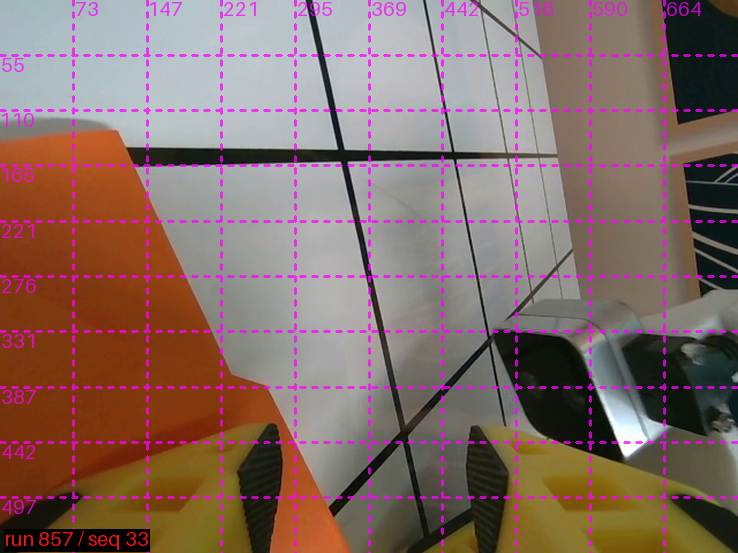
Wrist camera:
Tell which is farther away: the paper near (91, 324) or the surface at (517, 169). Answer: The surface at (517, 169).
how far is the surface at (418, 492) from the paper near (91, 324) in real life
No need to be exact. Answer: Roughly 134 millimeters.
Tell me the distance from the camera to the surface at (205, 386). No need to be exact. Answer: Roughly 93 millimeters.
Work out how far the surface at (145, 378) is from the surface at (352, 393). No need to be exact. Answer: Roughly 72 millimeters.
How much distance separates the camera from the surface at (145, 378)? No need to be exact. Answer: Roughly 83 millimeters.
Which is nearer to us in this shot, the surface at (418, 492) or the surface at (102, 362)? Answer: The surface at (102, 362).
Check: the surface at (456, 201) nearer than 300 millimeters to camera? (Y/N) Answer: Y.
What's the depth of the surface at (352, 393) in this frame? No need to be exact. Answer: Roughly 143 millimeters.
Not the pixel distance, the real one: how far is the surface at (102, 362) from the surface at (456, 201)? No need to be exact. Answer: Roughly 184 millimeters.
